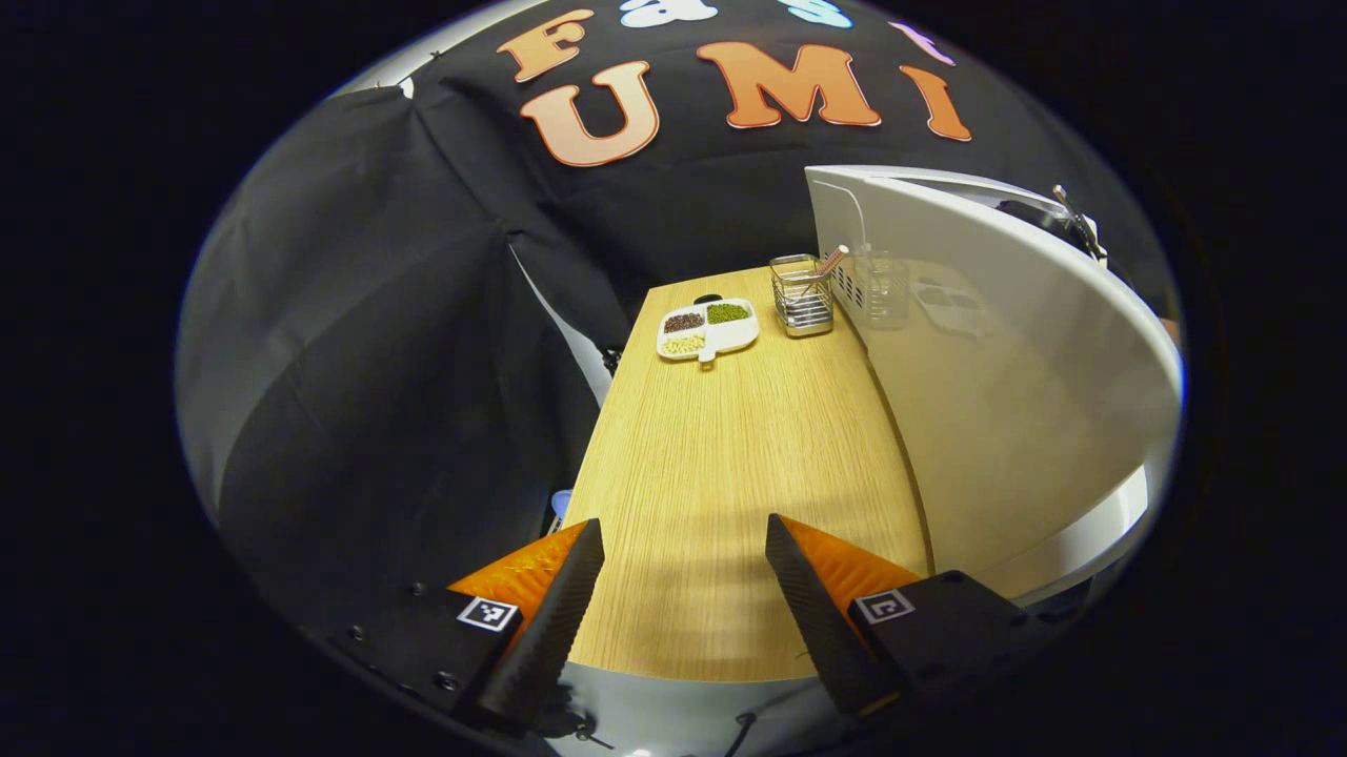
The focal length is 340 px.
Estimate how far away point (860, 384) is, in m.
0.38
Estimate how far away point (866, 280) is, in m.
0.34
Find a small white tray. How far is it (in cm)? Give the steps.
Position in the image: (731, 334)
Opposite edges: (656, 343), (758, 321)
Size in the image = √((758 − 656)² + (343 − 321)²) = 104 px
True size ≈ 17.2 cm
Depth = focal length × true size / size in the image = 340 × 17.2 / 104 = 56.2 cm
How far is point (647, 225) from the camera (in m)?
0.74
